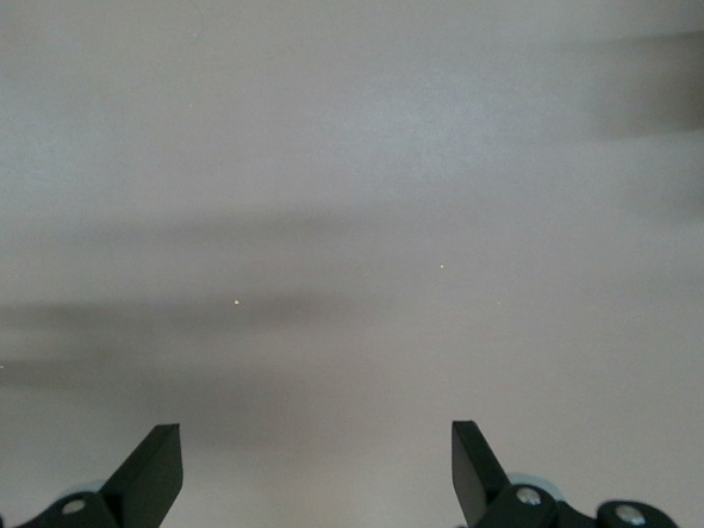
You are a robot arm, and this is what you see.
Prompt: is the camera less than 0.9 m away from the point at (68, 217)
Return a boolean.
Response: True

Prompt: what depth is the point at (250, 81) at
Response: Roughly 49.8 cm

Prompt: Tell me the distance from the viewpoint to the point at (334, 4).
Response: Roughly 48.1 cm

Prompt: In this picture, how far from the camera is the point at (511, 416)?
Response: Roughly 56.9 cm

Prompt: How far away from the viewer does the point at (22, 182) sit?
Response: Roughly 52.2 cm

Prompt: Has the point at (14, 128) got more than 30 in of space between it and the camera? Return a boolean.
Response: False

